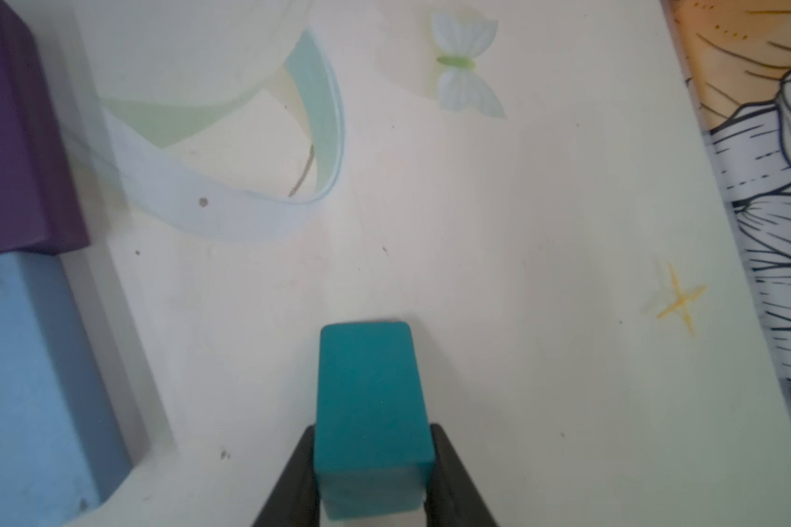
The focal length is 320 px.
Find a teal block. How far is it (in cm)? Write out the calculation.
Location: (373, 455)
Opposite edges: (316, 424), (425, 411)
Apparent size = √((425 - 316)² + (424 - 411)²) = 110 px
Actual size ≈ 2.8 cm
Distance = focal length · actual size / apparent size = 320 · 2.8 / 110 = 8.1 cm
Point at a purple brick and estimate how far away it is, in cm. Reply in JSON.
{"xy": [4, 202], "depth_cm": 7.4}
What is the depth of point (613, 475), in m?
0.13
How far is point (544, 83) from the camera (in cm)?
14.0
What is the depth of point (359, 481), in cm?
7.6
